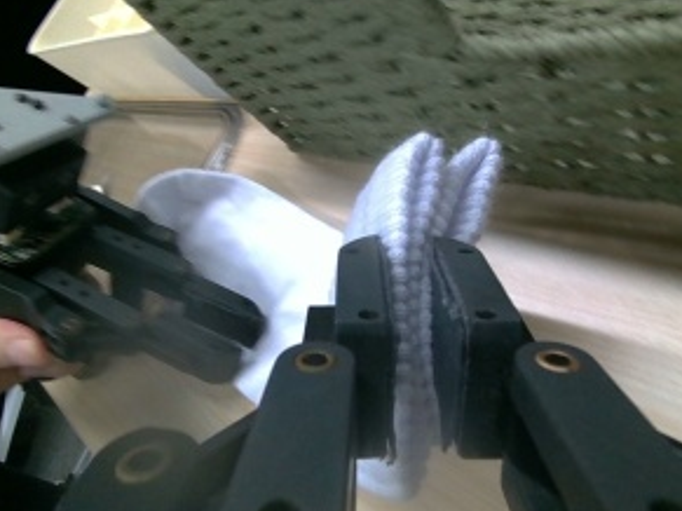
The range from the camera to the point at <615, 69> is 5 inches.
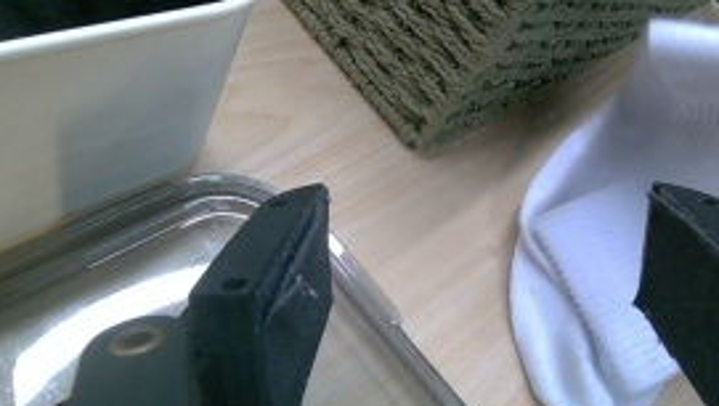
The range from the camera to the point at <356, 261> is 8 inches.
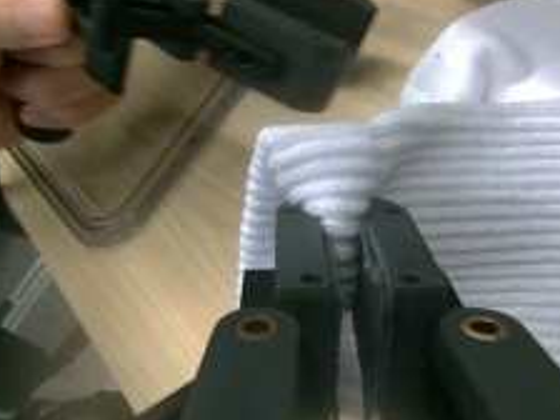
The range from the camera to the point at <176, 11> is 6 inches.
